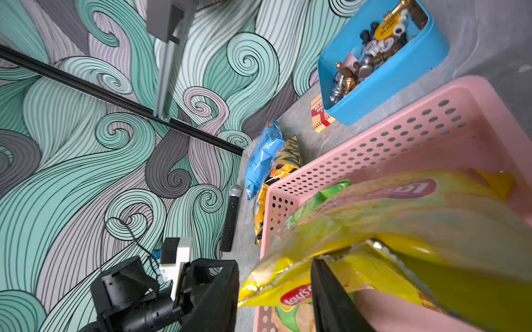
Q1. left/right + up/down from the tool axis to the pink basket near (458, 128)
A1. 0.203m to the right, 0.030m up.

Q2. if the hand moves 0.072m straight ahead, does it still fall short of the pink basket
(yes/no)
A2. Yes.

